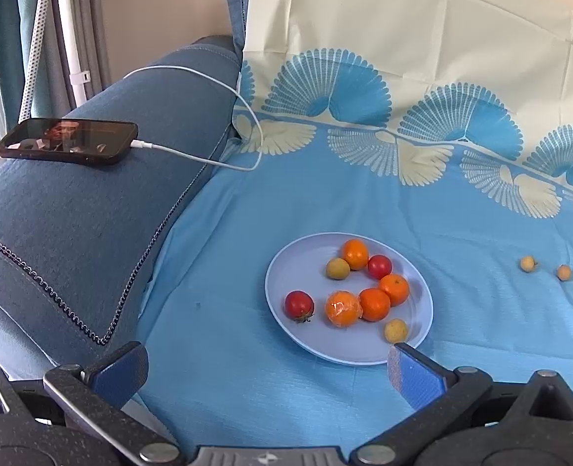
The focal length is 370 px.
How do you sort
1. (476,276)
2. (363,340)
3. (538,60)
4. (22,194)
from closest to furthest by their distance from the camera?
(22,194) → (363,340) → (476,276) → (538,60)

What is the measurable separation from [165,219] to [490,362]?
433 mm

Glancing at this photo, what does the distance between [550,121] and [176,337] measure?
2.689 ft

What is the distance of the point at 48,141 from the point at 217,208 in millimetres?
263

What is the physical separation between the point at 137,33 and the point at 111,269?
85.6 centimetres

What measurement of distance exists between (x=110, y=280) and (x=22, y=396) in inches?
10.64

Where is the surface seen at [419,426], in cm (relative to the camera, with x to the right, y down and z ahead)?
(2.8, 4.0, 6.6)

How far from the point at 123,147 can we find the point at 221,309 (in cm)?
20.3

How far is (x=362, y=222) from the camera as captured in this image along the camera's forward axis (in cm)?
53.3

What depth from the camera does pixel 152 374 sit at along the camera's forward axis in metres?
0.326

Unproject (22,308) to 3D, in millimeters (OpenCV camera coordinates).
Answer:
(-200, 54, 223)

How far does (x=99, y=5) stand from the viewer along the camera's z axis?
2.645 ft

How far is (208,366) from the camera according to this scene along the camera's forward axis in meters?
0.339

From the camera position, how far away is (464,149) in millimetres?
670

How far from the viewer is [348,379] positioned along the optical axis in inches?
13.40

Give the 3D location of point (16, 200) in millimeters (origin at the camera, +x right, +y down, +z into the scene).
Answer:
(-244, -34, 269)

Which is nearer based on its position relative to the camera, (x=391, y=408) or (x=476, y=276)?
(x=391, y=408)

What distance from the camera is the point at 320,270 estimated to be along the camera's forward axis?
17.75 inches

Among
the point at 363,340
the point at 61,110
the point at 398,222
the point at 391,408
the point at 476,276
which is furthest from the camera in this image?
the point at 61,110

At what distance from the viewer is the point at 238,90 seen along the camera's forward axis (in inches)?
27.38

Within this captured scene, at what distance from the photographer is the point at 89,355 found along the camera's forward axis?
0.277 meters

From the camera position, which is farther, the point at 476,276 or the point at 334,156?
the point at 334,156

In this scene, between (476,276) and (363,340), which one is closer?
(363,340)
